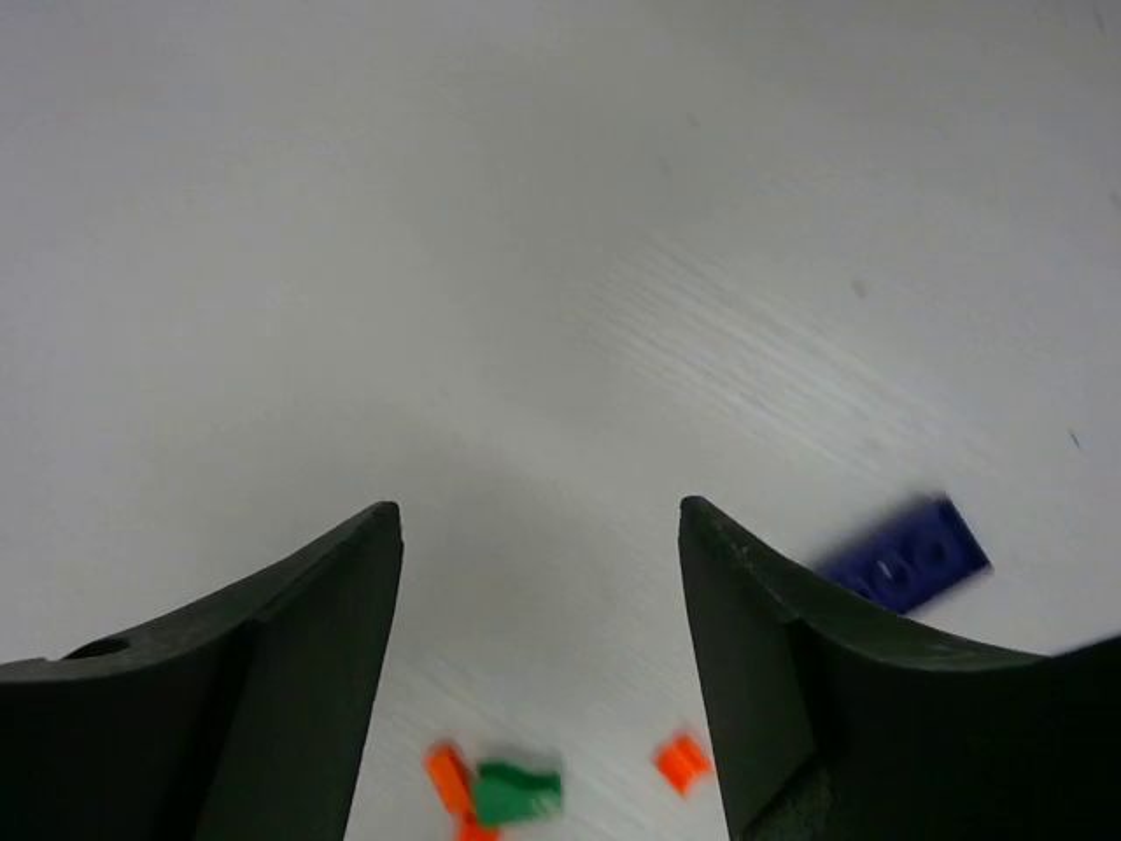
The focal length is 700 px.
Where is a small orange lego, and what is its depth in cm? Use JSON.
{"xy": [683, 763], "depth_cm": 26.3}
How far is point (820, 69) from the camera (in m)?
0.266
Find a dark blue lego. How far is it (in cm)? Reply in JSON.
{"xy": [923, 551], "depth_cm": 25.2}
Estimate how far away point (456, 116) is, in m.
0.275
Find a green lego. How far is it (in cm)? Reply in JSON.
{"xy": [512, 796], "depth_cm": 25.8}
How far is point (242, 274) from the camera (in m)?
0.280
